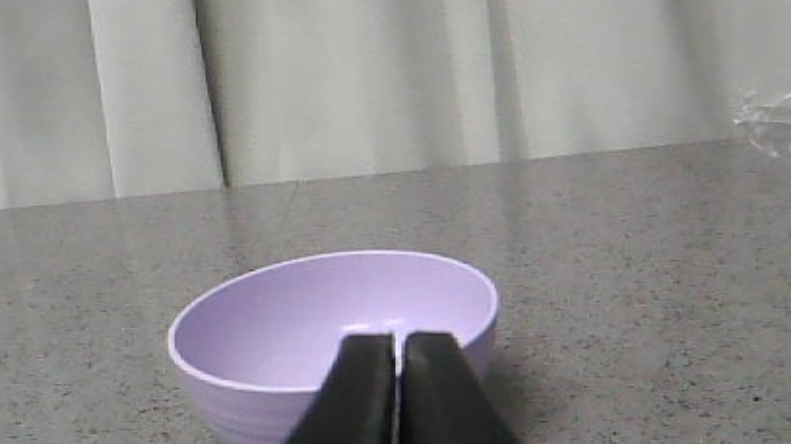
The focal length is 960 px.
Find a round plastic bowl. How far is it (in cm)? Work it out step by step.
Position in the image: (253, 348)
Edge pixels: (191, 393), (485, 276)
Size in pixels = sqrt((485 - 191)**2 + (393 - 276)**2) = 316 px
Real size ~ 13.2 cm
Depth = focal length * real size / size in pixels = 960 * 13.2 / 316 = 40.1 cm
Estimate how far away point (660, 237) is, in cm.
60.3
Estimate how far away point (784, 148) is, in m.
0.765
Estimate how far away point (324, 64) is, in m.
0.815
